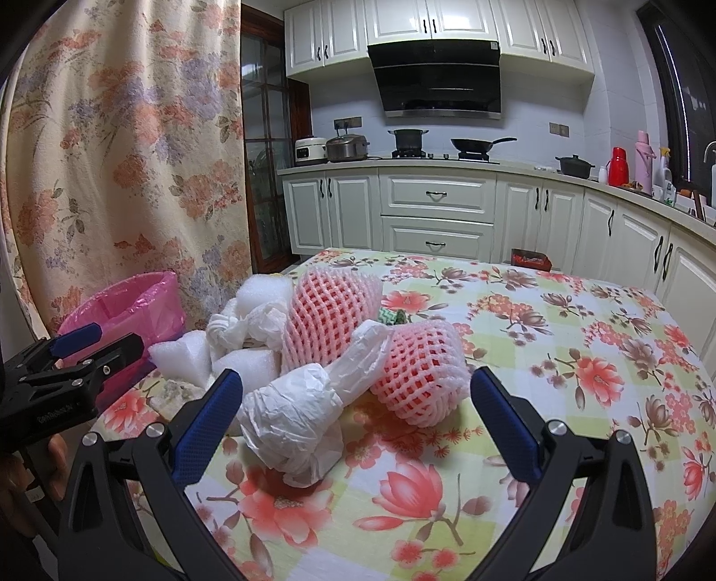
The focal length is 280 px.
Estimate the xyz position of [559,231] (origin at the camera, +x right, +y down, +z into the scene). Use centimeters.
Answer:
(122.7, -38.1, 131.2)

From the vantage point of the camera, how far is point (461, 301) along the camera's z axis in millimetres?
387

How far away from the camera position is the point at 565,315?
32.3cm

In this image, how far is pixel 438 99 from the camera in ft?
5.157

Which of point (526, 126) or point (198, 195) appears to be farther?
point (526, 126)

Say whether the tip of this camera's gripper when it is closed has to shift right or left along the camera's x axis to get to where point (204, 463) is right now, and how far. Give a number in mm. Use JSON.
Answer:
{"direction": "left", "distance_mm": 53}

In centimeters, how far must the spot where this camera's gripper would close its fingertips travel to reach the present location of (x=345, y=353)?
6.4

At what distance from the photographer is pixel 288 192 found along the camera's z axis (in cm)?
193.4

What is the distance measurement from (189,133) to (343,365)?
64.3 centimetres

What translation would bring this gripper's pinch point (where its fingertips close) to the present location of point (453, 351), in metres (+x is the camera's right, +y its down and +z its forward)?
(0.068, 0.004, 0.056)

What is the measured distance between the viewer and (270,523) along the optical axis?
0.138 metres

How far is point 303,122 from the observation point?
2.068m

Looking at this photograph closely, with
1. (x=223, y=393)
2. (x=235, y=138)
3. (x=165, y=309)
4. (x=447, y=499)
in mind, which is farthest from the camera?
(x=235, y=138)

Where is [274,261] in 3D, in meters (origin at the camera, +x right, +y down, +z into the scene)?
(-0.673, -0.272, 2.203)

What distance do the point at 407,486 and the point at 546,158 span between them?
2.257m

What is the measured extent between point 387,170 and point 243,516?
1.754m

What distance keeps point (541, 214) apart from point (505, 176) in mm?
310

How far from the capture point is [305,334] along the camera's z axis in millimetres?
230

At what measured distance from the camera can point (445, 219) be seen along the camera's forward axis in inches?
62.96

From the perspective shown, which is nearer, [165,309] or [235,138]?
[165,309]

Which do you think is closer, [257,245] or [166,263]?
[166,263]

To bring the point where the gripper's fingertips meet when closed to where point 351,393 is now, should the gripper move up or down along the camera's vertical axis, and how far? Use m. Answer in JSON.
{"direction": "down", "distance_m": 0.033}

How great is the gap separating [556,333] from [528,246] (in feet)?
4.710

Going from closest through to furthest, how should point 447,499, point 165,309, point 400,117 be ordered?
point 447,499, point 165,309, point 400,117

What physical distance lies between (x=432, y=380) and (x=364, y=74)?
244.0 centimetres

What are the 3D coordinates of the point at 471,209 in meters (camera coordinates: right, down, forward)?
(0.690, -0.510, 1.505)

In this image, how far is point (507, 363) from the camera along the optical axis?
26.2 centimetres
